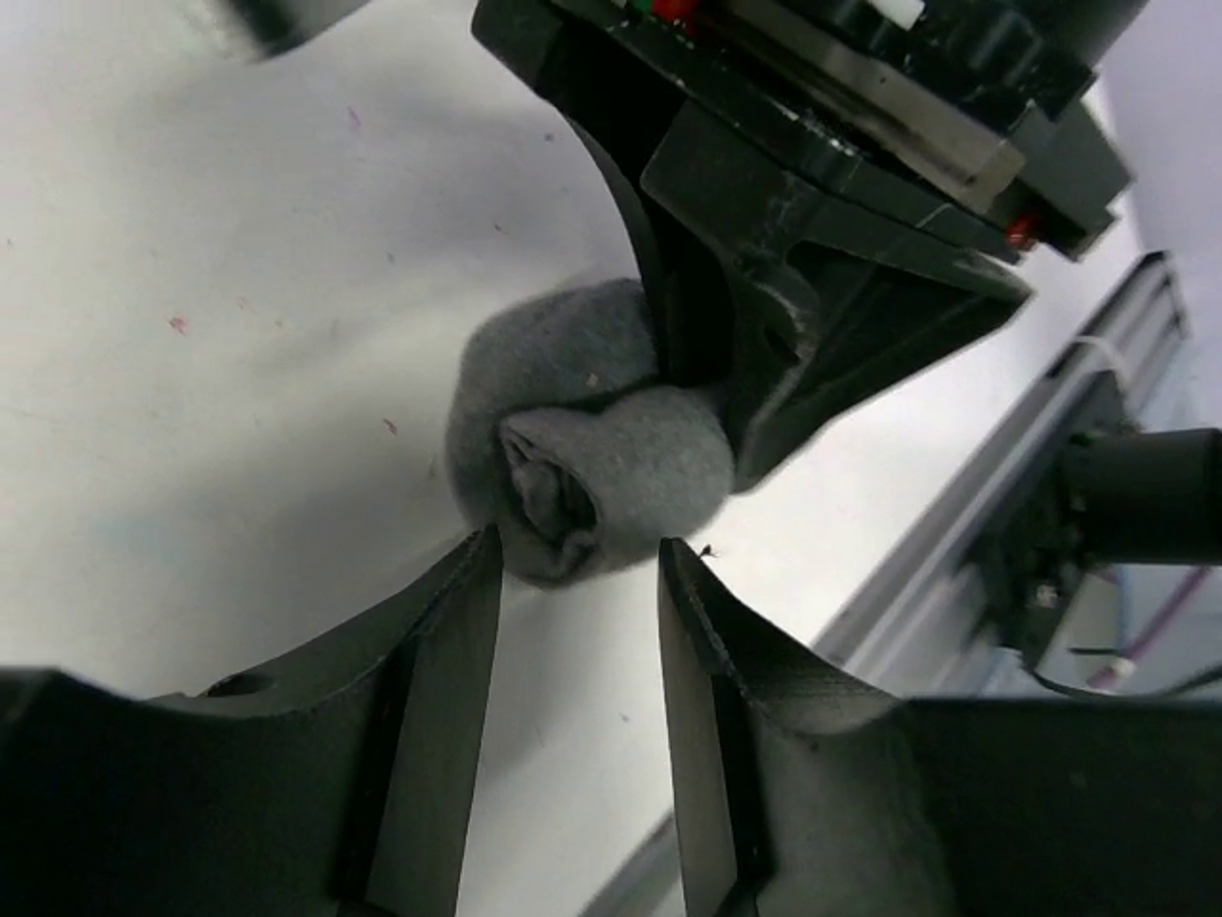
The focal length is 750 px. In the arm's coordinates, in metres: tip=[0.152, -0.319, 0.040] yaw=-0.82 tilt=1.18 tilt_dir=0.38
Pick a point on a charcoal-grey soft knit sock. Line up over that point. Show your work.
Charcoal-grey soft knit sock: at (592, 459)
Where the gripper would land: (578, 552)
Error right in the image ~ -0.003 m
Error up in the image ~ 0.018 m
Image right, in the arm's axes = (cos(yaw), sin(yaw)) = (cos(-0.82), sin(-0.82)) = (0.682, -0.731)
Image up, in the arm's axes = (-sin(yaw), cos(yaw)) = (0.731, 0.682)
Move = error right * image right + error up * image up = -0.003 * (0.682, -0.731) + 0.018 * (0.731, 0.682) = (0.011, 0.014) m
Goal = tip + move = (0.152, -0.319) + (0.011, 0.014) = (0.163, -0.305) m
Length of the move = sqrt(0.011**2 + 0.014**2) = 0.018 m
Lined up already (within 0.02 m)? 0.018 < 0.02, so yes
